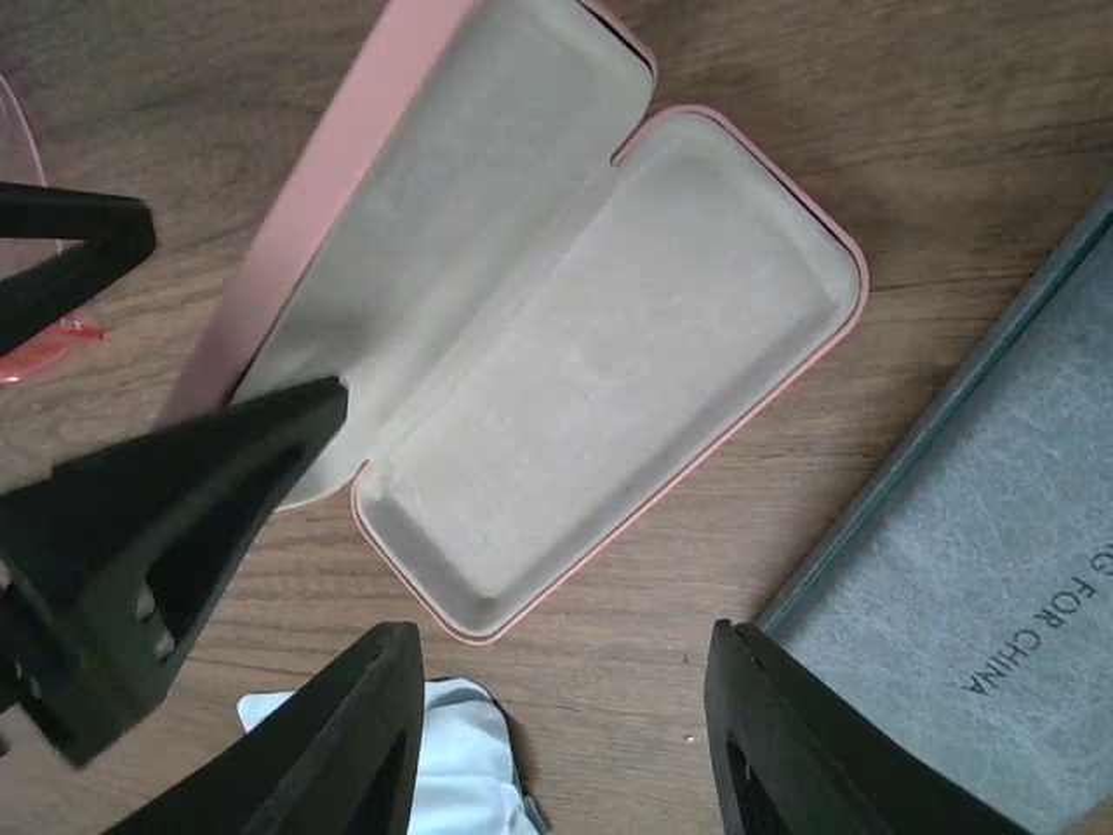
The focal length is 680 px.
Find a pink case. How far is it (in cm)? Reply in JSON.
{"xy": [553, 287], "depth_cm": 19.5}
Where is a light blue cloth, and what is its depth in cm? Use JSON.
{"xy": [470, 790], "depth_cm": 24.4}
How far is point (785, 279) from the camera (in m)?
0.170
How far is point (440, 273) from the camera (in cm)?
16.6
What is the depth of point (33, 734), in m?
0.376
